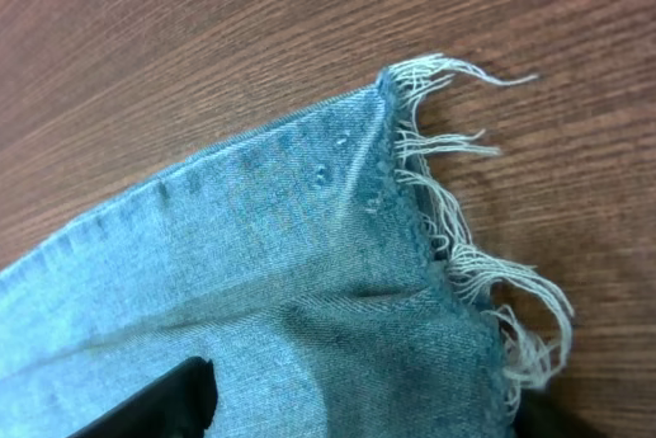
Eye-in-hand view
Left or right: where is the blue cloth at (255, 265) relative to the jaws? My answer: left.
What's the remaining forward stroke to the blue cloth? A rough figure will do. Something like 0.04 metres.
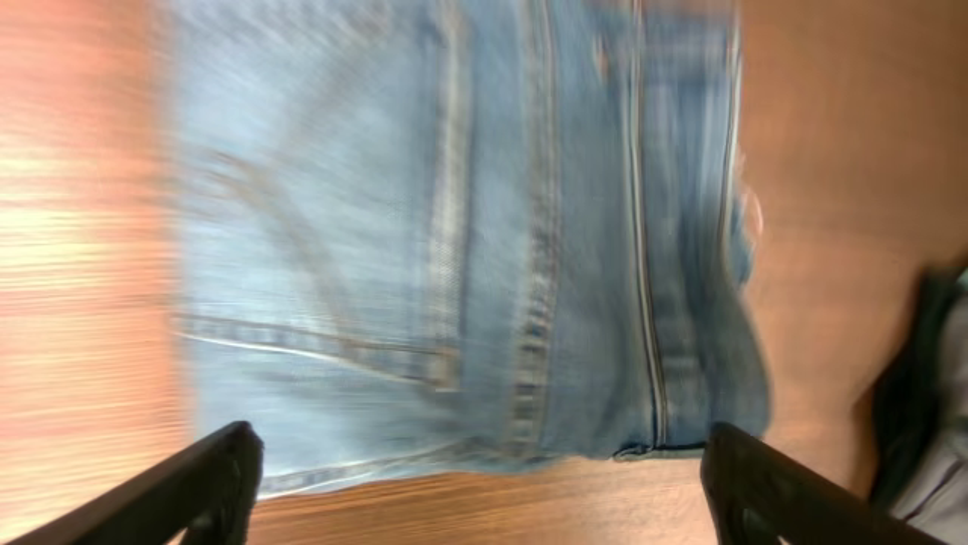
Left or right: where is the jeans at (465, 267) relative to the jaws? My answer: left.
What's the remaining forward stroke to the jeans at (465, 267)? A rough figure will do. Something like 0.16 metres.
